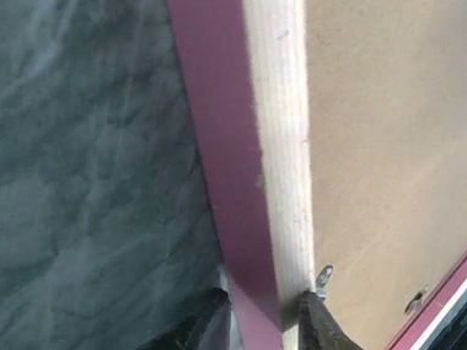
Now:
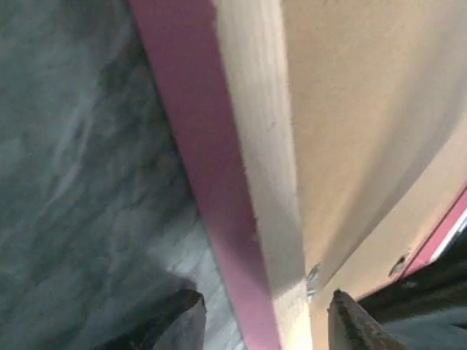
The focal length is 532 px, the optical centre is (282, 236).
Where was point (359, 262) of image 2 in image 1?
[374, 279]
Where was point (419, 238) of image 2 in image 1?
[437, 278]
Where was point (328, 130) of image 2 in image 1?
[344, 102]
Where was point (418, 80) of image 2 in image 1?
[439, 78]
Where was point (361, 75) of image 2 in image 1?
[381, 48]
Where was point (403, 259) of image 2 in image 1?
[420, 296]
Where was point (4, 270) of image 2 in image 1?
out of view
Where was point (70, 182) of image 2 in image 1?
[47, 63]
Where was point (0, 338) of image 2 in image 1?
out of view
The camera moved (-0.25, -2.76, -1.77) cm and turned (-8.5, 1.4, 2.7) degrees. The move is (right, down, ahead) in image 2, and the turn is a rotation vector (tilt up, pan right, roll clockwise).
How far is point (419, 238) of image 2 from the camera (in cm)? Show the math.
Same point in image 1: (437, 278)
Lens distortion: small
Corrected for the turn = (437, 278) rotated by (8.5, -1.4, -2.7) degrees = (423, 192)
Disparity in y = 192 - 238 = -46 px
Pixels from centre = 192 - 236 = -44 px
Depth = (focal length · move down - pixels from centre · move ahead) / disparity = (532 · (-2.76) - (-44) · (-1.77)) / (-46) = (-1468.32 - 77.88) / (-46) = -1546.2 / (-46) = 33.6 cm
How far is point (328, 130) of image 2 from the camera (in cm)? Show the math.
Same point in image 1: (344, 102)
Lens distortion: small
Corrected for the turn = (344, 102) rotated by (8.5, -1.4, -2.7) degrees = (325, 12)
Disparity in y = 12 - 130 = -118 px
Pixels from centre = 12 - 236 = -224 px
Depth = (focal length · move down - pixels from centre · move ahead) / disparity = (532 · (-2.76) - (-224) · (-1.77)) / (-118) = (-1468.32 - 396.48) / (-118) = -1864.8 / (-118) = 15.8 cm
